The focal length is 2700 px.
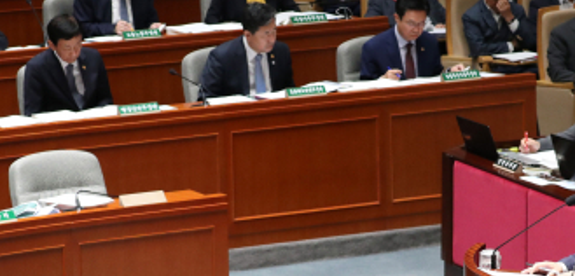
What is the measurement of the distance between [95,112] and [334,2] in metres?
5.27

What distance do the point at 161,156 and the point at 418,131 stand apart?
60.8 inches

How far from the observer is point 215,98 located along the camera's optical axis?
13195mm

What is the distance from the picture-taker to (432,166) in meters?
13.6

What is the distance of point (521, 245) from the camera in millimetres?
10720

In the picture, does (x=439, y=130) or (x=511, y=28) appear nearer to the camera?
(x=439, y=130)

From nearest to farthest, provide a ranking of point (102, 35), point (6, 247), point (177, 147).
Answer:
point (6, 247), point (177, 147), point (102, 35)

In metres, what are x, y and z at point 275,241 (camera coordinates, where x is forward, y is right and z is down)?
(13.10, -0.06, 0.50)

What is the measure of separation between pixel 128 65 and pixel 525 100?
2.38 metres

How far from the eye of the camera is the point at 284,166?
13.0 meters

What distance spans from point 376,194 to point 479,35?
3061 millimetres

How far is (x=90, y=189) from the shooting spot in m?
10.8

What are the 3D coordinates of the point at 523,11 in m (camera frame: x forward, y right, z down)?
(16.56, 1.44, -0.77)

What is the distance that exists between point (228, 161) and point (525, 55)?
11.1 feet

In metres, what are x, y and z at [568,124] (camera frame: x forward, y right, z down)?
(15.07, 1.57, -0.07)

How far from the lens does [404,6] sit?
1393 centimetres

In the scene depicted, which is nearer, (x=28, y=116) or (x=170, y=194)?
(x=170, y=194)

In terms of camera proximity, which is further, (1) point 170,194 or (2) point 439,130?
(2) point 439,130

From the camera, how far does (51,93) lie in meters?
13.2

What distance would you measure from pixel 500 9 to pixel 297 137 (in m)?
3.60

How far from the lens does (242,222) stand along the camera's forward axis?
509 inches

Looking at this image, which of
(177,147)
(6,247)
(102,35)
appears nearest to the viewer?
(6,247)

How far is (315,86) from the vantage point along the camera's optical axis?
43.3ft
